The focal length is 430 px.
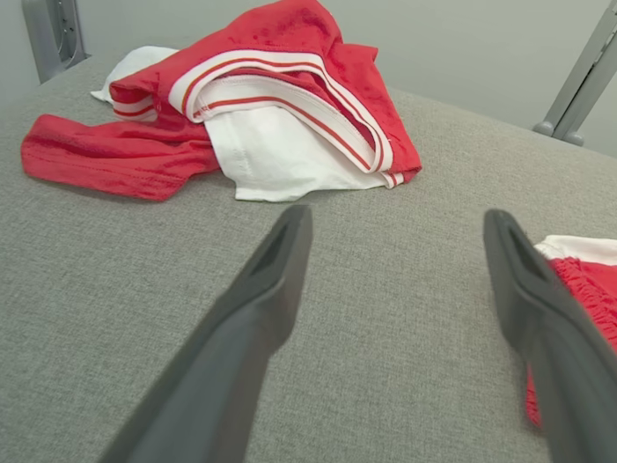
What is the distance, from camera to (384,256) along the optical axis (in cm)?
28.3

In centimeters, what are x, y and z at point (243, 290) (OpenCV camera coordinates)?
(-1.1, 1.1, 8.2)

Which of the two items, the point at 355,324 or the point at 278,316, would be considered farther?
the point at 355,324

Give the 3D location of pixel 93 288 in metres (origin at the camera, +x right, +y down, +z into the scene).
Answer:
(-0.112, 0.029, 0.251)

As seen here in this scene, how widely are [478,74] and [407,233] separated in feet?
1.961

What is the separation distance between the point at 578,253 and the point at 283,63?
25.3cm

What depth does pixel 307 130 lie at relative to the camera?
320 mm

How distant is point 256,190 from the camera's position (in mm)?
306

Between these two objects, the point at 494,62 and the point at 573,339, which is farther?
the point at 494,62

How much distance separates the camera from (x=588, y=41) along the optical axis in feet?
2.162

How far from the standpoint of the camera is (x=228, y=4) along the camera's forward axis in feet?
2.630

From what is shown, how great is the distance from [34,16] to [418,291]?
82.8 cm

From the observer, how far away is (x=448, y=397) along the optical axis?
22.8cm

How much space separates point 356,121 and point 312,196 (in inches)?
2.61

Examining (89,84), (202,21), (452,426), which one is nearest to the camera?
(452,426)

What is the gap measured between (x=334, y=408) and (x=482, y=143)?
30.6 centimetres

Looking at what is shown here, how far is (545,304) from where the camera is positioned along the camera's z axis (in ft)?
0.235

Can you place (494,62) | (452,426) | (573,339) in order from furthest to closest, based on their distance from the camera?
1. (494,62)
2. (452,426)
3. (573,339)

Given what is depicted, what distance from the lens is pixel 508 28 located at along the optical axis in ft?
2.248

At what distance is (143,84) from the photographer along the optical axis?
29.5 centimetres

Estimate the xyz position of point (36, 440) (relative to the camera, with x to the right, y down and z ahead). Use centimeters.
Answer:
(-11.4, 8.8, 20.5)

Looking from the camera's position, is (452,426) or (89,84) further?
(89,84)

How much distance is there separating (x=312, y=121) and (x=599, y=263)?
0.744ft
